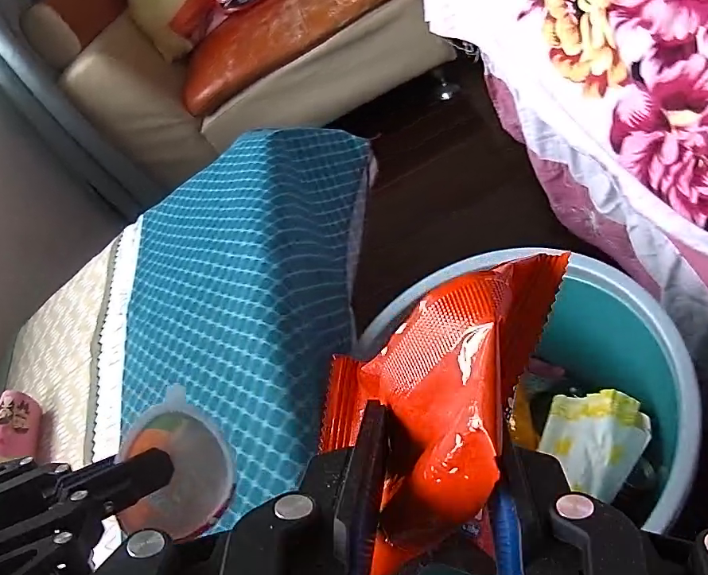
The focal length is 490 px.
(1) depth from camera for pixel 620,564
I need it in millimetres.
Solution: Close to 55mm.
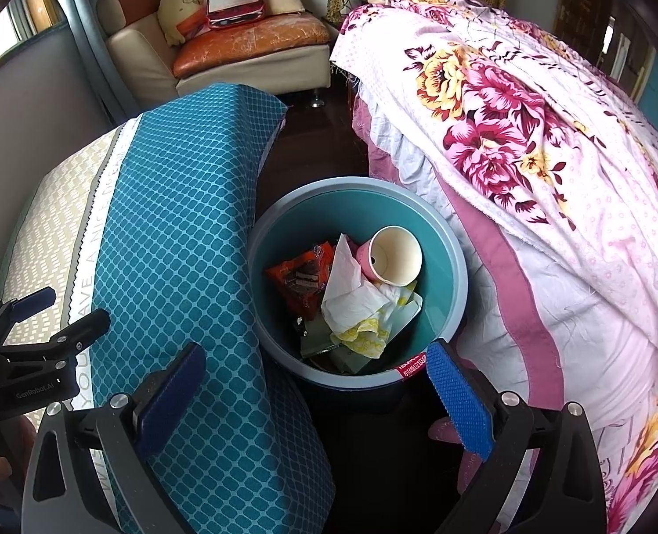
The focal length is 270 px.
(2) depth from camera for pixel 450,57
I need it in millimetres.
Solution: Close to 263mm.
